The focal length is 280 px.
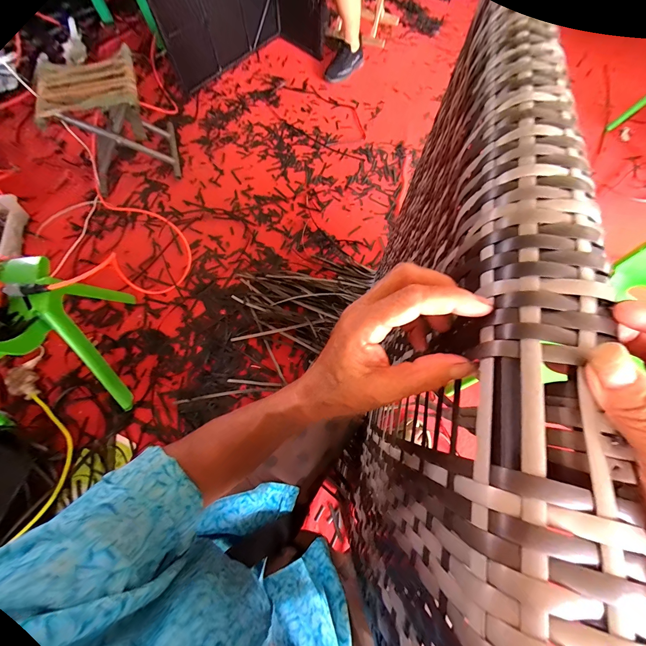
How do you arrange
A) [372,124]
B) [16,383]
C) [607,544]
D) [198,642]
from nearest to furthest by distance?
[607,544] < [198,642] < [16,383] < [372,124]

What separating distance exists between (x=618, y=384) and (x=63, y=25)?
2198mm

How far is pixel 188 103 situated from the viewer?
3.989ft

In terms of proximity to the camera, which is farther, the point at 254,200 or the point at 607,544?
the point at 254,200

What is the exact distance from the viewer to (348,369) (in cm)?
17.3

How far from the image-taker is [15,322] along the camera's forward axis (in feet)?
2.033

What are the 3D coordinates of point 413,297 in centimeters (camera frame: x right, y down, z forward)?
(5.0, -1.4, 15.3)

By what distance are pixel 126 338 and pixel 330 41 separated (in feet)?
5.106

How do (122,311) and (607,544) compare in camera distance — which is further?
(122,311)

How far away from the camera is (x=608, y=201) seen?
1.026 meters

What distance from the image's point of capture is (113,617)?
6.51 inches

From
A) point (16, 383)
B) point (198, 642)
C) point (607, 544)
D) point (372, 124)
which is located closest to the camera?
point (607, 544)

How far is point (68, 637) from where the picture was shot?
144 mm

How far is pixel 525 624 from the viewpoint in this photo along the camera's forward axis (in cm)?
10.3

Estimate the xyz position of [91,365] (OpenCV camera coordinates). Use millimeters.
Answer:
(-599, 111, 724)

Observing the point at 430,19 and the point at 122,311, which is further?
the point at 430,19

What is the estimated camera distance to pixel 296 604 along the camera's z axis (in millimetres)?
308

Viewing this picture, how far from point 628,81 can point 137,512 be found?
2.157 meters

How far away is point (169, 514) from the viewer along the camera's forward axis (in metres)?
0.231

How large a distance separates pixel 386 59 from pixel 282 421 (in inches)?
69.39

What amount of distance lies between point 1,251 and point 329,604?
1.446 metres

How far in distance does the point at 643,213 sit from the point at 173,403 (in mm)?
1690

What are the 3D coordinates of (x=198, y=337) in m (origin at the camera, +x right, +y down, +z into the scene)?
(-0.391, 0.046, 0.874)
